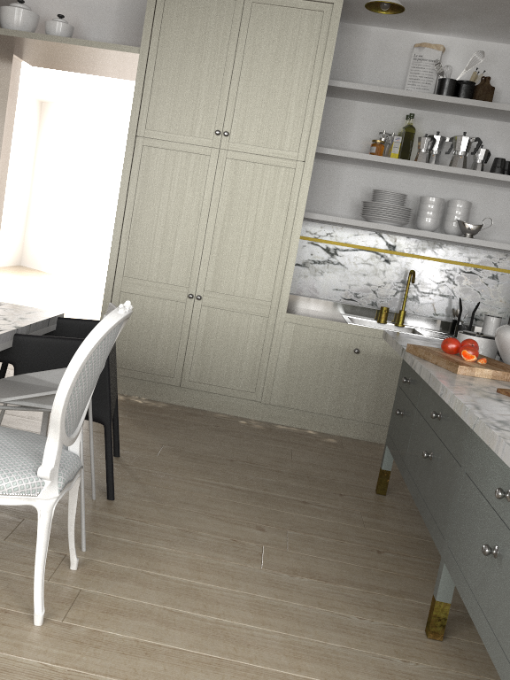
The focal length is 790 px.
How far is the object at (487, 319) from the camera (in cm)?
458.9
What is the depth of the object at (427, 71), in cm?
458.5
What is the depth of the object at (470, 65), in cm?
440.8
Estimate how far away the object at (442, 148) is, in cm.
457.6
